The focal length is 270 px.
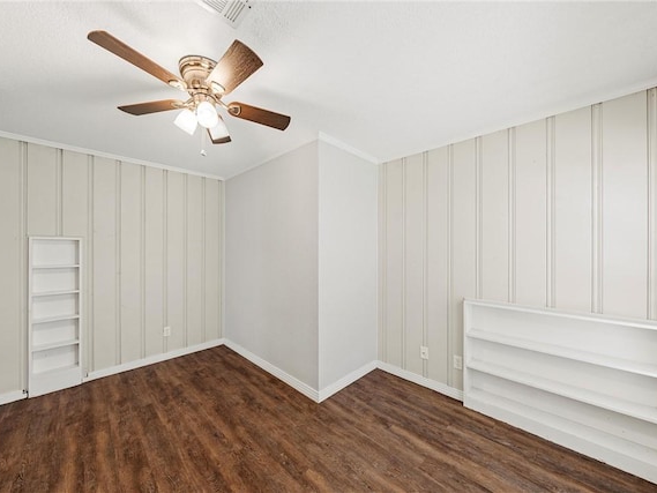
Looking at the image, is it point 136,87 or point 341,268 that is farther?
point 341,268

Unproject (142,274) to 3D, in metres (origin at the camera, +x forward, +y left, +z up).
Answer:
(3.23, 2.29, -0.34)

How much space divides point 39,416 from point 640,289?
15.2ft

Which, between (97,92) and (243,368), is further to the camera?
(243,368)

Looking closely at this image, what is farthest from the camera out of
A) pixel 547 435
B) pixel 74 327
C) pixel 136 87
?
pixel 74 327

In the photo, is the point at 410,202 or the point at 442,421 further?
the point at 410,202

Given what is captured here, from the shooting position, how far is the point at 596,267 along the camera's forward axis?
2.01 m

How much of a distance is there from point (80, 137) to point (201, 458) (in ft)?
9.93

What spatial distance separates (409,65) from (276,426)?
2.70 meters

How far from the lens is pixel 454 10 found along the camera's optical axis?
49.1 inches

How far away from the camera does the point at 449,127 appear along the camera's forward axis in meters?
2.42

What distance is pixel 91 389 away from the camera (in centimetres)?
261

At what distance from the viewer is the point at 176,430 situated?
2.07 metres

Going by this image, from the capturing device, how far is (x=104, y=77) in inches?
64.3

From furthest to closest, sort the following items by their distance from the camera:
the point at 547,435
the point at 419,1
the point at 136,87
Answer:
the point at 547,435
the point at 136,87
the point at 419,1

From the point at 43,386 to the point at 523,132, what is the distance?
4925 millimetres

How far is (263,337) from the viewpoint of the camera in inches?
125

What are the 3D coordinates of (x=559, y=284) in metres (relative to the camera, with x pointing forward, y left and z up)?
(2.15, -1.76, -0.29)

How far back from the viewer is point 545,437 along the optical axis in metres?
2.10

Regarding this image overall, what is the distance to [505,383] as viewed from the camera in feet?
7.82

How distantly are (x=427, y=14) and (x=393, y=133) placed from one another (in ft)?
4.18

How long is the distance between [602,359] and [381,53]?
2.45 m

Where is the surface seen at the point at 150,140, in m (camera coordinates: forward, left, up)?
(2.61, 1.77, 1.05)
